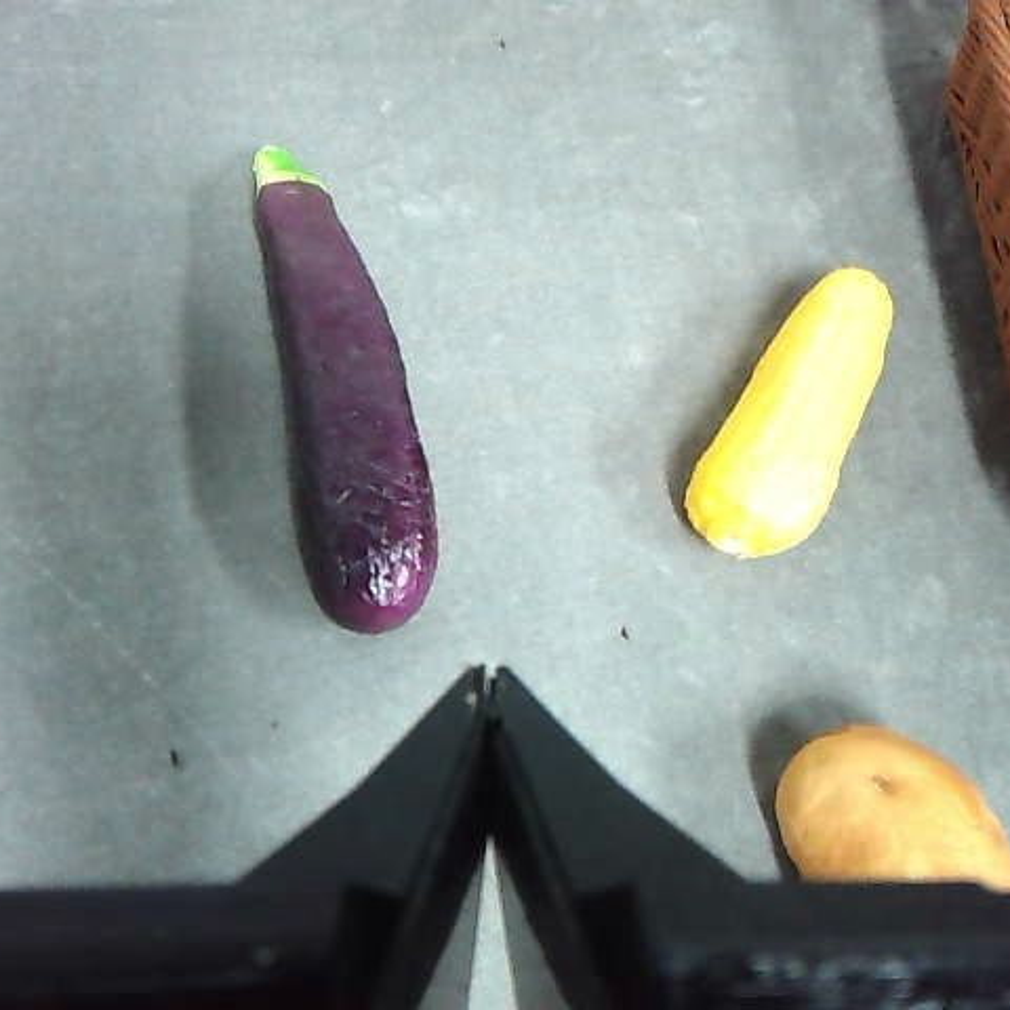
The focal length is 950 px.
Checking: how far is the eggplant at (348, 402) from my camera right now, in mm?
~284 mm
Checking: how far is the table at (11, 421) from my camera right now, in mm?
~289 mm
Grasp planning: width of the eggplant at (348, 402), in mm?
~38 mm
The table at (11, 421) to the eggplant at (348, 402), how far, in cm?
~10.2 cm
